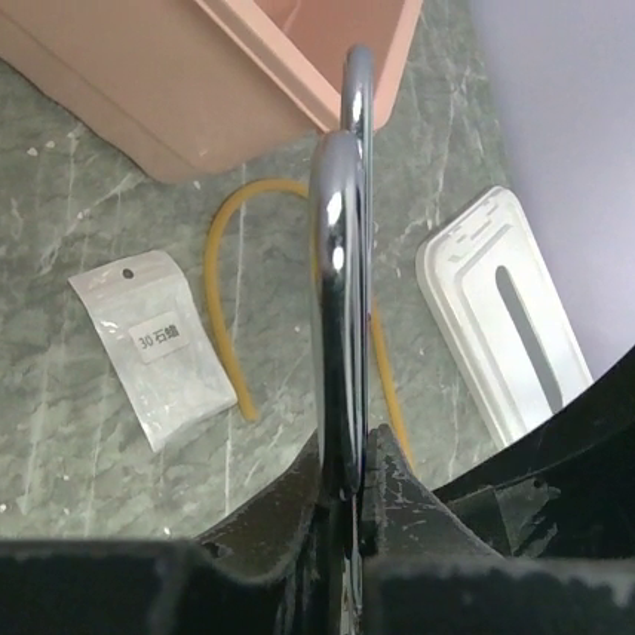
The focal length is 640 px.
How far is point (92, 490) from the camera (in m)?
0.30
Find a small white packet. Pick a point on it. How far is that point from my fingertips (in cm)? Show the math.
Where the fingertips would meet: pixel (360, 435), depth ≈ 14.9 cm
Small white packet: pixel (132, 293), depth ≈ 32.7 cm
Ahead = object depth - fingertip depth = 32.7 - 14.9 = 17.8 cm
Right of the fingertips ≈ -12.4 cm
Down from the fingertips ≈ -5.2 cm
Straight-line distance = sqrt(ahead^2 + right^2 + down^2) = sqrt(17.8^2 + (-12.4)^2 + (-5.2)^2) = 22.3 cm
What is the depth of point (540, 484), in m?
0.18
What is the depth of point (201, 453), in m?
0.35
